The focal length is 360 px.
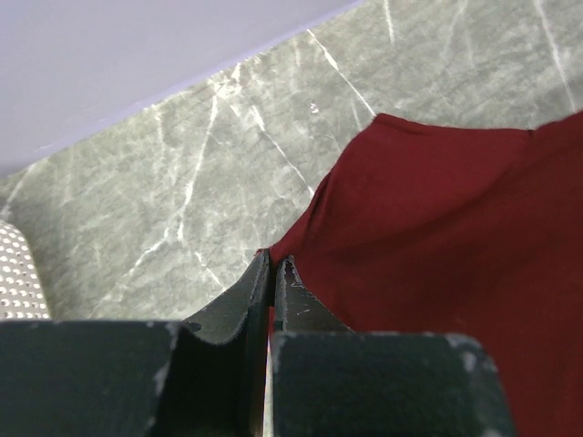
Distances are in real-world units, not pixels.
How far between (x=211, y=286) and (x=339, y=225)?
0.454 ft

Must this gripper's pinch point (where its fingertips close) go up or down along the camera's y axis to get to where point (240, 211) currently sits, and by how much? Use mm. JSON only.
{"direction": "up", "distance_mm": 27}

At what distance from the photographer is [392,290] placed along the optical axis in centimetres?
31.7

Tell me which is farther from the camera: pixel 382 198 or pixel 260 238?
pixel 260 238

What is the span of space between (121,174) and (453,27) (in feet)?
1.27

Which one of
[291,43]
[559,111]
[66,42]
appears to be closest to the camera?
[66,42]

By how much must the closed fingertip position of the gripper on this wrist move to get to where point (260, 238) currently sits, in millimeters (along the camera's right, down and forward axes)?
(-24, -1, 204)

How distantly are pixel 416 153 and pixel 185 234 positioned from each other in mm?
242

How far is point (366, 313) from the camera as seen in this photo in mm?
315

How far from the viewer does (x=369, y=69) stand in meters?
0.37

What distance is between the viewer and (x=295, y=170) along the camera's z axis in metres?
0.36

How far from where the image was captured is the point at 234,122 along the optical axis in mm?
382

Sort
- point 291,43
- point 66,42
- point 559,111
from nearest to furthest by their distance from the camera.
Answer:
point 66,42
point 559,111
point 291,43

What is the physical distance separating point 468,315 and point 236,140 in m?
0.28

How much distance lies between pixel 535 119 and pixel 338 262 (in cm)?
23.3

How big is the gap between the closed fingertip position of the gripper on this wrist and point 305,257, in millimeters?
181

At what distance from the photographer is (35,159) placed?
409 mm

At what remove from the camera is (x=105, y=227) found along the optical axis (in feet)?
1.25

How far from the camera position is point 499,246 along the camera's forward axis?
0.31 meters

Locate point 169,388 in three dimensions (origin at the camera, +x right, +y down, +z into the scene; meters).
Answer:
(-0.012, 0.016, 0.035)

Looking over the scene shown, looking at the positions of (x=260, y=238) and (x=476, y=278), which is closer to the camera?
(x=476, y=278)

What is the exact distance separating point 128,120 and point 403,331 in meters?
0.36

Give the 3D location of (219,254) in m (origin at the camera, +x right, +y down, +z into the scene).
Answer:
(-0.071, 0.034, 0.357)

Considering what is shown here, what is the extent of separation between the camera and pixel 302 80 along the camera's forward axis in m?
0.38

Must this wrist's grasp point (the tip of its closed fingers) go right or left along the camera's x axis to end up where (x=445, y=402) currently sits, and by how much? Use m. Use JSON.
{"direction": "right", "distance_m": 0.019}

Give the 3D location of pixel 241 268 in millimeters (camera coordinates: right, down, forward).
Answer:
(-47, 46, 351)

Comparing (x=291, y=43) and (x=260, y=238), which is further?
(x=291, y=43)
